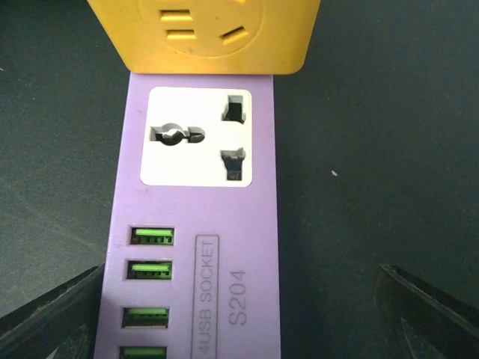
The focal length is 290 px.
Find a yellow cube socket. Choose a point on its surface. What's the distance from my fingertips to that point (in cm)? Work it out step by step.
Where the fingertips would meet: pixel (245, 282), depth ≈ 9.6 cm
Yellow cube socket: pixel (160, 37), depth ≈ 7.9 cm
Ahead = object depth - fingertip depth = 7.9 - 9.6 = -1.7 cm
Right of the fingertips ≈ -2.3 cm
Down from the fingertips ≈ -7.2 cm
Distance = √(ahead² + right² + down²) = √((-1.7)² + (-2.3)² + (-7.2)²) = 7.7 cm
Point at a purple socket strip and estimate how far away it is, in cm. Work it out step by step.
Location: (220, 295)
Edges: (112, 216), (276, 216)
Size in pixels = 276 - 112 = 164 px
True size ≈ 4.7 cm
Distance = focal length × true size / size in pixels = 290 × 4.7 / 164 = 8.3 cm
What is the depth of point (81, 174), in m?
0.12
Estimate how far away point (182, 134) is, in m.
0.09
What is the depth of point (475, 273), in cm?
11.3
